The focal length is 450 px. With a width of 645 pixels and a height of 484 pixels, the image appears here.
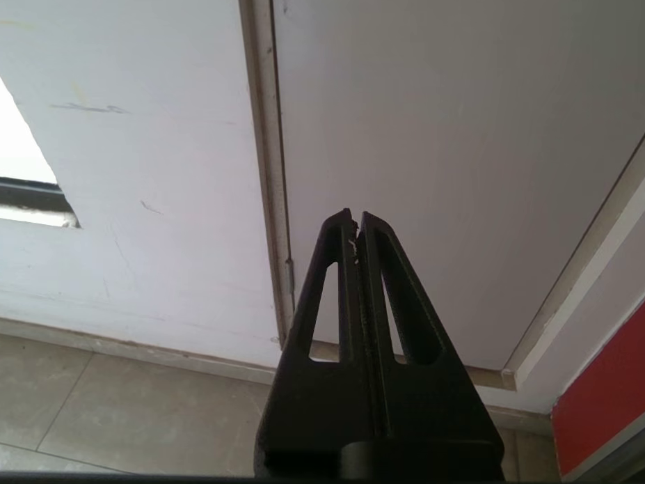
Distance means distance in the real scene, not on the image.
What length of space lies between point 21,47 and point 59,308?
74.4cm

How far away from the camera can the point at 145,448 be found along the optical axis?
43.72 inches

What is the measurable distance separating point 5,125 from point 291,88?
589 millimetres

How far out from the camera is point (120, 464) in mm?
1077

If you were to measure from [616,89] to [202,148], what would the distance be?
56.9 centimetres

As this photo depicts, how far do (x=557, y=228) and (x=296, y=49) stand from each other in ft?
1.604

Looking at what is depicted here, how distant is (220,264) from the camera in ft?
2.974

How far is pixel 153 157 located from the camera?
738 mm

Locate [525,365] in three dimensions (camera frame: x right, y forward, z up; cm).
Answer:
(44.5, 99.1, -27.2)

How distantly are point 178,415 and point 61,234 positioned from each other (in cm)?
55.0

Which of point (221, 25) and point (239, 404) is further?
point (239, 404)

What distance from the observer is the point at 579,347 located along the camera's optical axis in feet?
2.889

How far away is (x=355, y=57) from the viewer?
590mm

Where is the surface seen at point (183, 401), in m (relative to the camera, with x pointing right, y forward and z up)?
(-0.371, 1.194, -0.425)

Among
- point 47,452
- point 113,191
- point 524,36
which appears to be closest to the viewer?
point 524,36

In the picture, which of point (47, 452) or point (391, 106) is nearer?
point (391, 106)

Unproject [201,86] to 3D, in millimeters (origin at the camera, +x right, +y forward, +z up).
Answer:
(-168, 628, 216)

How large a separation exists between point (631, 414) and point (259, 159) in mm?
728

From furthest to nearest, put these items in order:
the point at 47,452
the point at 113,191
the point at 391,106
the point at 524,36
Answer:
the point at 47,452 → the point at 113,191 → the point at 391,106 → the point at 524,36

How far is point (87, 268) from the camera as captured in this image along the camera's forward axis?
1011 millimetres

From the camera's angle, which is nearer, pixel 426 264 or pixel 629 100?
pixel 629 100

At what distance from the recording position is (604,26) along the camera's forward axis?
20.19 inches

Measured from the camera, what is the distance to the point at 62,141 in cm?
74.8
